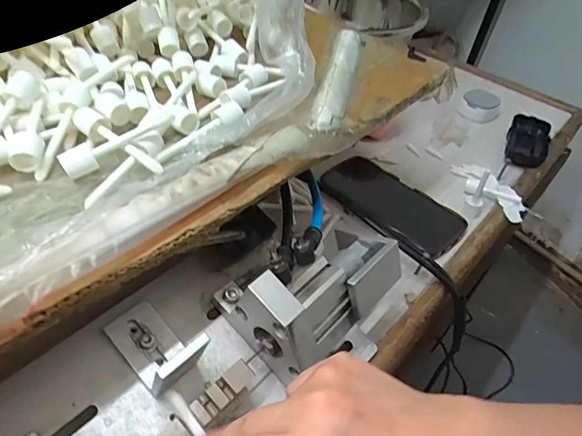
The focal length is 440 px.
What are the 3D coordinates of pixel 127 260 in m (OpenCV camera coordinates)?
(-0.093, 0.024, 0.249)

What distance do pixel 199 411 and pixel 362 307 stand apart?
0.14 meters

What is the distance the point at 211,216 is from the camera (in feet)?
0.94

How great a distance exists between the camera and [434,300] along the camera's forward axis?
419mm

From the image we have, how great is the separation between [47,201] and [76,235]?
0.05 metres

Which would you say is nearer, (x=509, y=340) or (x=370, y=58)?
(x=370, y=58)

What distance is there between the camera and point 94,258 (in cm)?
23.2

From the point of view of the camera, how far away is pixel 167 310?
328 mm

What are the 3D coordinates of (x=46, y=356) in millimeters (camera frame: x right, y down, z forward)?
(-167, 95, 301)

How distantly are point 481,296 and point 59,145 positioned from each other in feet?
4.37

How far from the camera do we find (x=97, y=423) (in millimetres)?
278

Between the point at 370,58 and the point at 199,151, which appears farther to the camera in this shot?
the point at 370,58

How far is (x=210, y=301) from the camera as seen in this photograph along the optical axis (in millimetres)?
343

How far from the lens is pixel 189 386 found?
0.31m

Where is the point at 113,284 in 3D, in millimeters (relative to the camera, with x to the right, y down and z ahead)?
(-100, 37, 247)

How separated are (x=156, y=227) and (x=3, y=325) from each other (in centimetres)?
9.0

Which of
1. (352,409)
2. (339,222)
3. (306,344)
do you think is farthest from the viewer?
(339,222)

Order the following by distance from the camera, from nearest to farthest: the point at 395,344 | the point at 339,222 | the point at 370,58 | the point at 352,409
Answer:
the point at 352,409, the point at 395,344, the point at 370,58, the point at 339,222

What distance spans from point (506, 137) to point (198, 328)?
52.5 cm

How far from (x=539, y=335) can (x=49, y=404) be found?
133.6cm

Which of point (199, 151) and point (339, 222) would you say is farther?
point (339, 222)

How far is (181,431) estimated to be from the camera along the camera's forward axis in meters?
0.26

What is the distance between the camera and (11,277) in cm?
21.4
